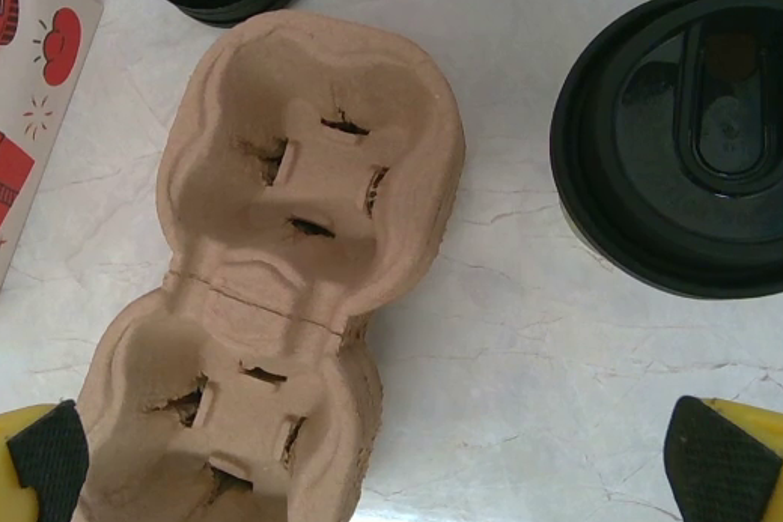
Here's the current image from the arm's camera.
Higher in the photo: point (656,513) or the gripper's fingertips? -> the gripper's fingertips
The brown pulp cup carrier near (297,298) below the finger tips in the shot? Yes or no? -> no
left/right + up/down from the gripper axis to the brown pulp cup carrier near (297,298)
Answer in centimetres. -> 2.5 centimetres to the left and 4.6 centimetres down
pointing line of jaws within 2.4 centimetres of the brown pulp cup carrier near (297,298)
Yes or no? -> no
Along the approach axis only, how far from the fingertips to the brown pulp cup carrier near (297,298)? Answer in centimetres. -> about 10.3 centimetres
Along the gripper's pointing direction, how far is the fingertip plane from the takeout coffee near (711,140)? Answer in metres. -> about 0.081 metres
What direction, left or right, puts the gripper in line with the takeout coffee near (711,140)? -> right
